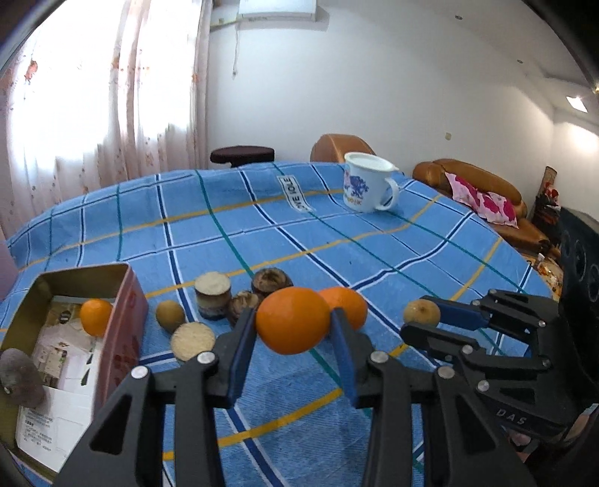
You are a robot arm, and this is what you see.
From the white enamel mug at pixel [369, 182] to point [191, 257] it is 31.3 cm.
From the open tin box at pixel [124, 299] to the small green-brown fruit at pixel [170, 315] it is 4.2 cm.
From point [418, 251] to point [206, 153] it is 241.6 cm.
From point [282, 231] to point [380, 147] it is 249.8 cm.
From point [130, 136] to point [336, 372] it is 160.5 cm.
